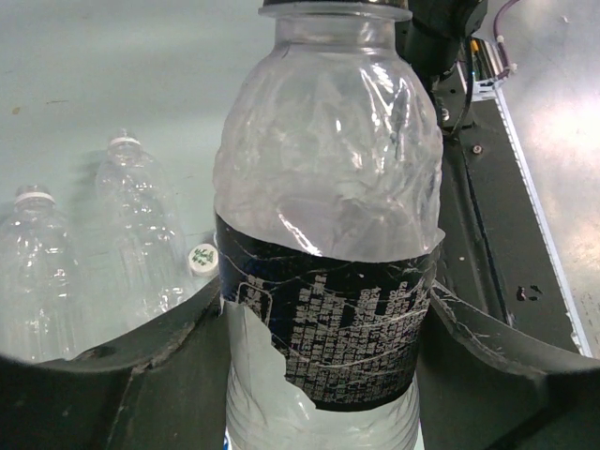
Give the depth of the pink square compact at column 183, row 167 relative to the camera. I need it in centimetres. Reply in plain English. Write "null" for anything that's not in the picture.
null
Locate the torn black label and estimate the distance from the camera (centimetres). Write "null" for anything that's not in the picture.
column 348, row 318, 9 cm
